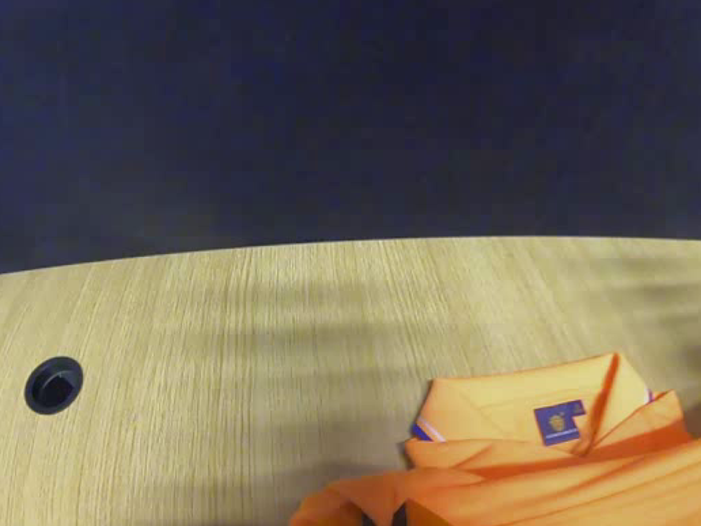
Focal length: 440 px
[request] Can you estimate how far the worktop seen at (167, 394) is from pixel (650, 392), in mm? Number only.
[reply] 366
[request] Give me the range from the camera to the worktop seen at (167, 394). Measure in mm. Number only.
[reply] 278
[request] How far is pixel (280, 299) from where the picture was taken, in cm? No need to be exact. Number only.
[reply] 35
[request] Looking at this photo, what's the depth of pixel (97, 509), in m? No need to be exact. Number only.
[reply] 0.20
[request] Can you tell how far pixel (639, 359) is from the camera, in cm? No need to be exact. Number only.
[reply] 29
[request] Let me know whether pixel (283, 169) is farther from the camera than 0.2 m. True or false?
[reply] True
